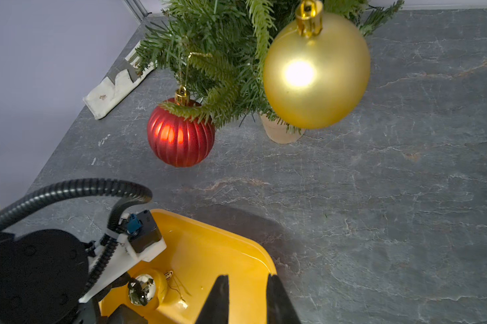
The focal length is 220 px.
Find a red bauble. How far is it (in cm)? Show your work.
Location: (181, 139)
Opposite edges: (147, 130), (211, 149)
Apparent size = sqrt((211 - 147)**2 + (149 - 130)**2) = 67 px
True size ~ 5.4 cm
Depth = focal length * true size / apparent size = 220 * 5.4 / 67 = 17.7 cm
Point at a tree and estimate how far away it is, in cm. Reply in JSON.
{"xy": [227, 11], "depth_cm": 17.2}
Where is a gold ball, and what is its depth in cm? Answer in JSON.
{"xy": [317, 69], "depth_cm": 10.7}
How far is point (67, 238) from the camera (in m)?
0.162
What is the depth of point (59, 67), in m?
0.606
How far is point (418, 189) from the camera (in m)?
0.312
